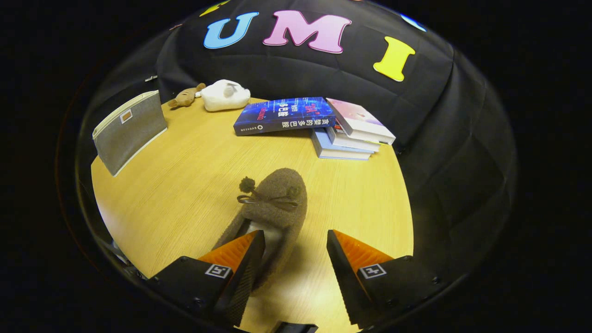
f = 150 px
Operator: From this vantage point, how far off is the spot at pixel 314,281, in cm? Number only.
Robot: 16.8
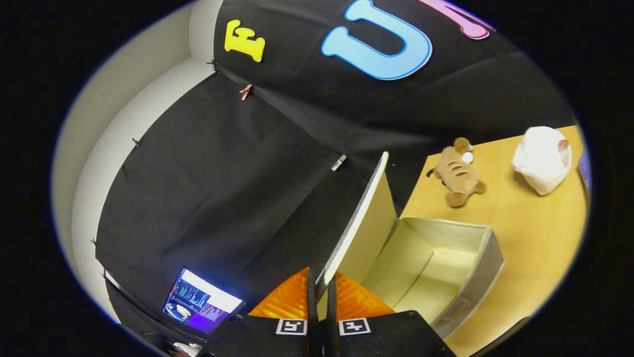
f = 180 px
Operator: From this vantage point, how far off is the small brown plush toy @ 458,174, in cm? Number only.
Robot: 38.3
